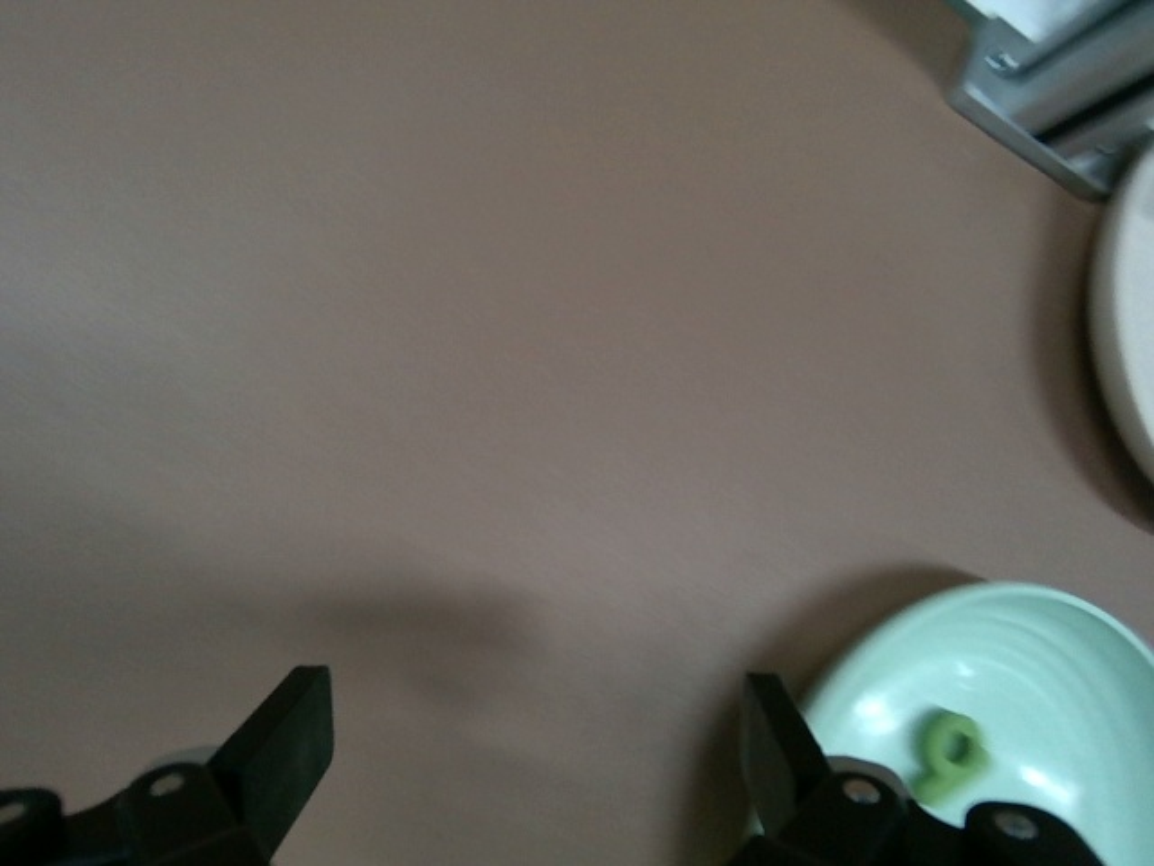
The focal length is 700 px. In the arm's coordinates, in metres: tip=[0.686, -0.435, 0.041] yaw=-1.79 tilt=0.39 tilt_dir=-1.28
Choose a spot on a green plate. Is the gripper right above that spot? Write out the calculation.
Green plate: pixel (1052, 677)
Going straight down, the gripper lands at: (495, 665)
Error right in the picture ≈ 0.204 m
Error up in the picture ≈ -0.020 m
Picture right, in the arm's axes = (cos(yaw), sin(yaw)) = (cos(-1.79), sin(-1.79)) = (-0.217, -0.976)
Picture up, in the arm's axes = (-sin(yaw), cos(yaw)) = (0.976, -0.217)
Move = error right · picture right + error up · picture up = 0.204 · (-0.217, -0.976) + (-0.020) · (0.976, -0.217) = (-0.064, -0.195) m
Goal = tip + move = (0.686, -0.435) + (-0.064, -0.195) = (0.622, -0.630) m
Distance to move = √((-0.064)² + (-0.195)²) = 0.205 m
Lined up (within 0.02 m)? 0.205 ≥ 0.02, so no
